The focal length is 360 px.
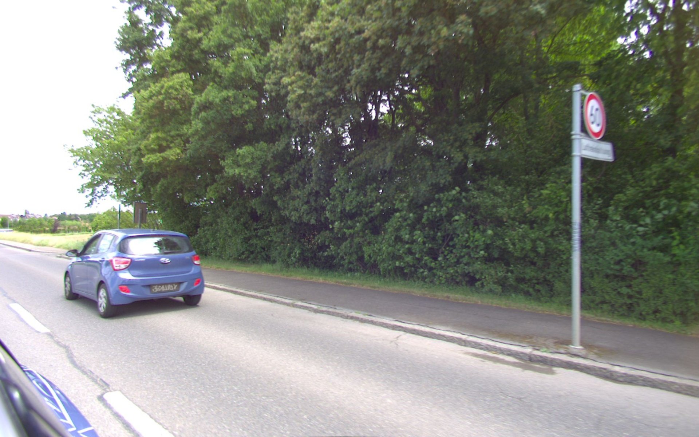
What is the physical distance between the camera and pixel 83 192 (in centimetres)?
2007

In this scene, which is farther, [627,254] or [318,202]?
[318,202]

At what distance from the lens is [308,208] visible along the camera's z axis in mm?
11515

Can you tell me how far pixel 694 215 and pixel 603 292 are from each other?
6.95 ft

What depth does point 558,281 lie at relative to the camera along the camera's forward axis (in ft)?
25.9

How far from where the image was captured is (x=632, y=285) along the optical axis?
21.2ft

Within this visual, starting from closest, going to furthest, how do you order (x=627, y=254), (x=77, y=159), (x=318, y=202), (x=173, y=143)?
(x=627, y=254) < (x=318, y=202) < (x=173, y=143) < (x=77, y=159)

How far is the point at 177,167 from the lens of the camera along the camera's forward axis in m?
14.4

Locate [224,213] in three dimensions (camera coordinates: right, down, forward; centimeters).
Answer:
(-537, -16, 1633)

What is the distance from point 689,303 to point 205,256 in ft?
24.8

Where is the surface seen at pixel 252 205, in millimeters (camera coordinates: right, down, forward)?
(-3327, -405, 13169)

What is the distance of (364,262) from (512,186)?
17.5 feet

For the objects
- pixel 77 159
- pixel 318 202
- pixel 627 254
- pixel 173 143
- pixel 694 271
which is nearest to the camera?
pixel 694 271

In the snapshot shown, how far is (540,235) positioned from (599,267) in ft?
3.62

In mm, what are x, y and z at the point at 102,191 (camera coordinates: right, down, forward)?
(-14023, -1449, 21049)

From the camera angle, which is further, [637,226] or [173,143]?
[173,143]

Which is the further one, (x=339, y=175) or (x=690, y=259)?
(x=339, y=175)

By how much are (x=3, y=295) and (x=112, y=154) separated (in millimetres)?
17139

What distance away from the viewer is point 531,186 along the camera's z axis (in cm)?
946

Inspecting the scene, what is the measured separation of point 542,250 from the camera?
7235mm

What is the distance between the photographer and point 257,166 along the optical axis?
11.6 m

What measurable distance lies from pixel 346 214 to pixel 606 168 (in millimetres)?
6581

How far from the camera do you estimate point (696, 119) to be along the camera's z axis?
19.6 feet
